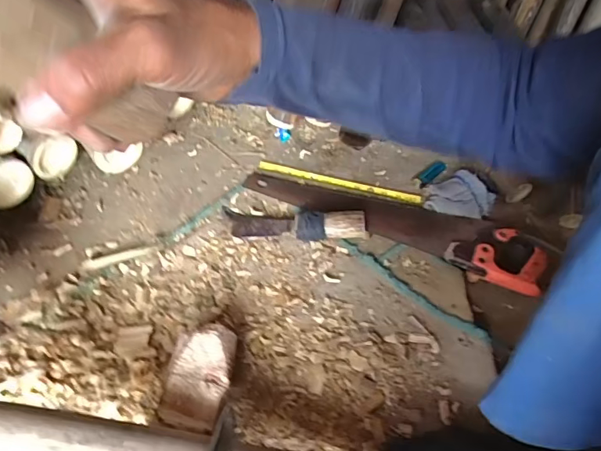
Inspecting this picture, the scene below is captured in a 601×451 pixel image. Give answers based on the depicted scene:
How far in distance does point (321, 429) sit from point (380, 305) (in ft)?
0.64

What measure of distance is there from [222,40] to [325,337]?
485 mm

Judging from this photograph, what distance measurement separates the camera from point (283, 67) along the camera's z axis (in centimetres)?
26.0

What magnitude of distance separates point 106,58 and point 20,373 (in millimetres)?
519

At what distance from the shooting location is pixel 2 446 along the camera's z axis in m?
0.42

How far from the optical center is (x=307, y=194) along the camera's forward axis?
78.9 centimetres

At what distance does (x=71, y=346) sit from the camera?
59.5 centimetres

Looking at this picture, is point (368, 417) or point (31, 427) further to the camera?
point (368, 417)

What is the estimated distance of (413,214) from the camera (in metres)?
0.78

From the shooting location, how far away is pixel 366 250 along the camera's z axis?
746 millimetres

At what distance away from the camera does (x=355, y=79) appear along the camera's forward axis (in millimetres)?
284

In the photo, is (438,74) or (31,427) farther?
(31,427)

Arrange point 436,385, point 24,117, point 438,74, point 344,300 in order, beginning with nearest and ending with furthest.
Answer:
point 24,117 < point 438,74 < point 436,385 < point 344,300

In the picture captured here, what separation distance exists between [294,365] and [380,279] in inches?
7.42

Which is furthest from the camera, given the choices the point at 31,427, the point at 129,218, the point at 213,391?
the point at 129,218

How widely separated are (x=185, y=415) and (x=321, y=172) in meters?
0.48

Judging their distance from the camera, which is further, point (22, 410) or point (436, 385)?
point (436, 385)

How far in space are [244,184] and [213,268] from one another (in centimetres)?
18.3

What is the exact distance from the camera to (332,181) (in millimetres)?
834

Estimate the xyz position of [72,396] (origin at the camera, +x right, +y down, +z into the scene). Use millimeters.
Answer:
(-275, 205, 554)

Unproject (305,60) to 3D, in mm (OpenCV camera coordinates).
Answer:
(3, -93, 261)

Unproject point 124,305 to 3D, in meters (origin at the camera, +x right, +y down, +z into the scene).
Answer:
(-0.247, 0.113, 0.647)

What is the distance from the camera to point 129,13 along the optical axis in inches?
7.99
